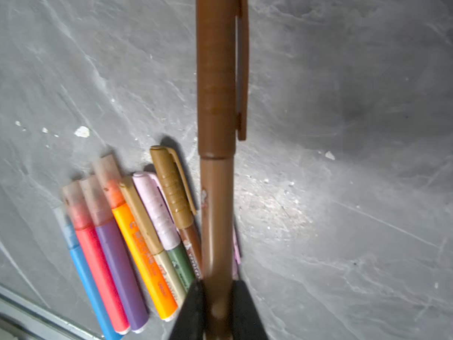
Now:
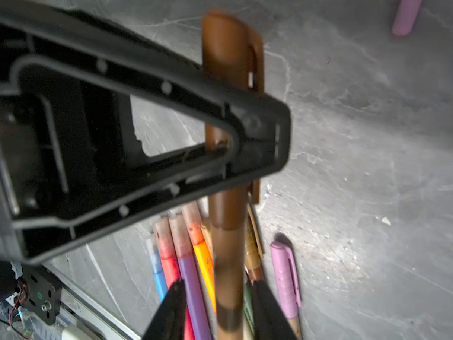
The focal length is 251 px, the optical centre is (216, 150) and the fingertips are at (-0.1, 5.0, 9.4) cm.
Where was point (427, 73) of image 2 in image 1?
out of view
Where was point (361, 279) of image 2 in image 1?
[303, 225]
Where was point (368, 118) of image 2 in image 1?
[310, 28]
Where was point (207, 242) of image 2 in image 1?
[128, 203]
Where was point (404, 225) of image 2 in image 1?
[349, 158]
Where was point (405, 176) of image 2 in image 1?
[350, 100]
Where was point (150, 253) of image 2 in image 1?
[62, 225]
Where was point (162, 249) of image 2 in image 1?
[76, 218]
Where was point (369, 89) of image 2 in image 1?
out of view
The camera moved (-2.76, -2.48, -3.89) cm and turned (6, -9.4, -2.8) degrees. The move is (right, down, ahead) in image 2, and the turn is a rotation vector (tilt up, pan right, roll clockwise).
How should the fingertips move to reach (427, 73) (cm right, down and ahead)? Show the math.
Same point in image 1: out of view, so can't triangulate
Depth ≈ 15.4 cm
Right of the camera ≈ 13.0 cm
Down from the camera ≈ -4.4 cm
From the fingertips = (right, down, depth) − fingertips = (13.0, -4.4, 15.4) − (-0.1, 5.0, 9.4) = (13.1, -9.4, 6.0) cm
Between the fingers? no
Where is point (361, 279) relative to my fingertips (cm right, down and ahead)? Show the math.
Same point in image 1: (303, 225)
Lens distortion: small, but non-square pixels can throw off triangulation
Depth ≈ 18.8 cm
Right of the camera ≈ 10.8 cm
Down from the camera ≈ 9.1 cm
From the fingertips = (right, down, depth) − fingertips = (10.8, 9.1, 18.8) − (-0.1, 5.0, 9.4) = (10.9, 4.1, 9.4) cm
Between the fingers? no
